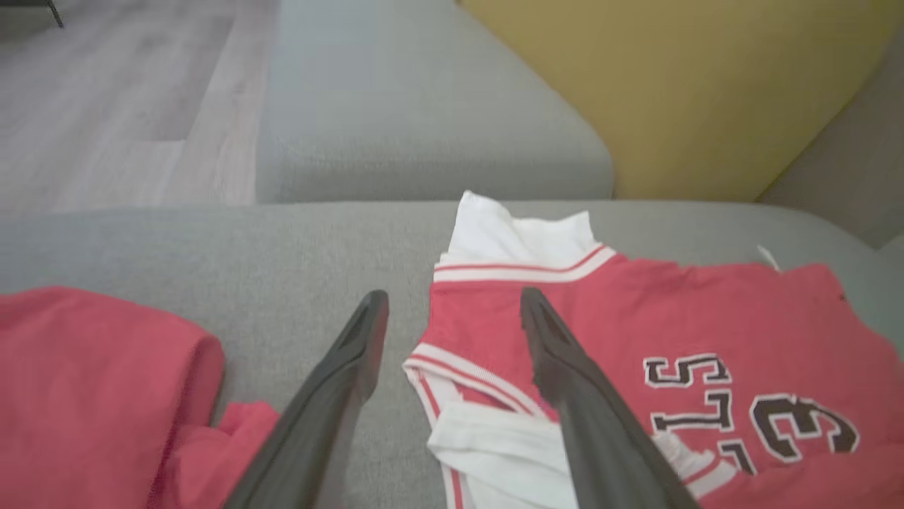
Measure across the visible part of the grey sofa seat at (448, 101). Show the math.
True size ≈ 51.2 cm
Edge pixels: (265, 101), (564, 101)
Size in pixels = 564 - 265 = 299 px
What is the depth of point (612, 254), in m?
0.28
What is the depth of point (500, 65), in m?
0.69
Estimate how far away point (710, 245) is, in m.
0.36
